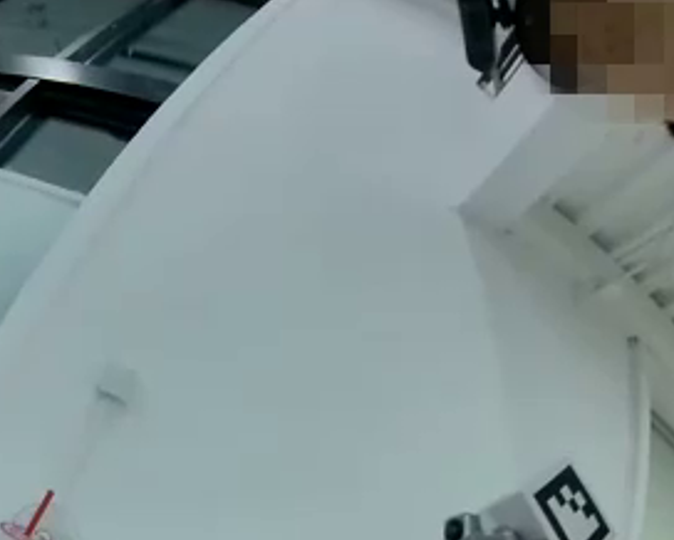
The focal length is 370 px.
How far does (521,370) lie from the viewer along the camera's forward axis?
1311mm

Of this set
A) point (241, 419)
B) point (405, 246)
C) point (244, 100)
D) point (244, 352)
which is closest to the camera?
point (241, 419)

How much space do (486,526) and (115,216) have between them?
1152 mm

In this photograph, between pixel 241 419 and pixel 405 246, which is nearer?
pixel 241 419

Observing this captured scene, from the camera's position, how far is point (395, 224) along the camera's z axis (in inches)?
55.19

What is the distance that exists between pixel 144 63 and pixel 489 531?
2.71 m

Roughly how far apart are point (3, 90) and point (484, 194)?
7.620ft

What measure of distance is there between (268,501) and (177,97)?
1447mm

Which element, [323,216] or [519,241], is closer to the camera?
[323,216]

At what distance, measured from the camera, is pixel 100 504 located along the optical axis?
60.0 cm

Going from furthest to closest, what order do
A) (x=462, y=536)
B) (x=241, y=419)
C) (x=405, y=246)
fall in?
1. (x=405, y=246)
2. (x=241, y=419)
3. (x=462, y=536)

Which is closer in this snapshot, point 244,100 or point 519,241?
point 244,100

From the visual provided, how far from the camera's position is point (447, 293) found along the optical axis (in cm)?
132.9

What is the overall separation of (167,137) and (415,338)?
105.3 centimetres

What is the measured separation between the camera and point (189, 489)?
0.70 meters

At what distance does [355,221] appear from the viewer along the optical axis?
1.33 meters

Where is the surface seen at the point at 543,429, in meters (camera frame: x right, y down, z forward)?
(0.740, 0.482, 1.231)

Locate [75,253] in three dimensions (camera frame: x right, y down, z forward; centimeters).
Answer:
(-69.7, -9.0, 89.6)

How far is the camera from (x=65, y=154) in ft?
5.30

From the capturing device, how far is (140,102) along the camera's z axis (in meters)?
1.69

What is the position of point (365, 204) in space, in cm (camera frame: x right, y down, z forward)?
(9.9, -22.5, 139.8)

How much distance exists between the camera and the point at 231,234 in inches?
44.44

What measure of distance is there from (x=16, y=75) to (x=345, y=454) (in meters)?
2.40
